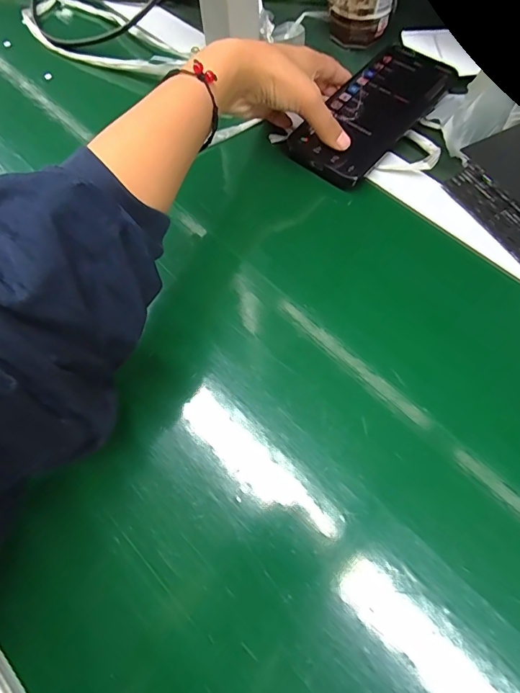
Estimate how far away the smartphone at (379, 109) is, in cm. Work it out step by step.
Opposite edges: (314, 173), (430, 60)
Actual size parallel to the image plane ~ 14.4 cm
Size in pixels = sqrt((430 - 314)**2 + (173 - 60)**2) = 162 px
Focal length ~ 410 px
Depth = focal length * actual size / size in pixels = 410 * 14.4 / 162 = 36.4 cm
